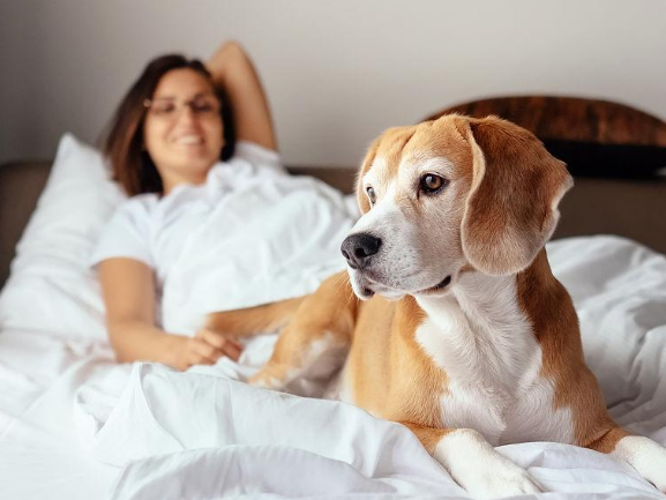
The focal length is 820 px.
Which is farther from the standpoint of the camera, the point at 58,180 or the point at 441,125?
the point at 58,180

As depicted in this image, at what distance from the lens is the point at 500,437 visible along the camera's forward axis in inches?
48.6

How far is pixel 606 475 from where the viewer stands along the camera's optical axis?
1079 mm

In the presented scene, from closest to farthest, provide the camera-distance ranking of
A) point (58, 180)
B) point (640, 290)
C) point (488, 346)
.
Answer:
point (488, 346) < point (640, 290) < point (58, 180)

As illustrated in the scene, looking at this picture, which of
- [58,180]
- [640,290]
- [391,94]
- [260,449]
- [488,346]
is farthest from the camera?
[391,94]

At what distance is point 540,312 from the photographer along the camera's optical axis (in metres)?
1.24

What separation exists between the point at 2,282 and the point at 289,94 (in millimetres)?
1169

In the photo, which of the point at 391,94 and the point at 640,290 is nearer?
the point at 640,290

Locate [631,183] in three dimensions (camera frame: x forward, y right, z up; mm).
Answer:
(2448, 900, 201)

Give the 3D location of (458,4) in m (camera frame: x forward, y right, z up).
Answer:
(2.87, 0.44, 0.87)

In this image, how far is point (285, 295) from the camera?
6.47ft

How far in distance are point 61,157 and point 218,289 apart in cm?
83

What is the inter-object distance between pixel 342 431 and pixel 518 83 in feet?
6.61

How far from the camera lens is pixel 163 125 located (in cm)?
239

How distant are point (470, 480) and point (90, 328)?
133 cm

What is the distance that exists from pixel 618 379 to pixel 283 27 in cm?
187

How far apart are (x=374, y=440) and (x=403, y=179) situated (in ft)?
1.22

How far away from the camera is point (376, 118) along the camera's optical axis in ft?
9.64

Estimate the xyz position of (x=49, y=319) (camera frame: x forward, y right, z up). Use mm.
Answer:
(2132, -729, -177)

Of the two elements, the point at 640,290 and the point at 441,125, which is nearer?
the point at 441,125

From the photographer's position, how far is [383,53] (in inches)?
115

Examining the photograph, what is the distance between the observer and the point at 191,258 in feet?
6.95

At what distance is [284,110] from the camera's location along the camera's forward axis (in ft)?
9.77
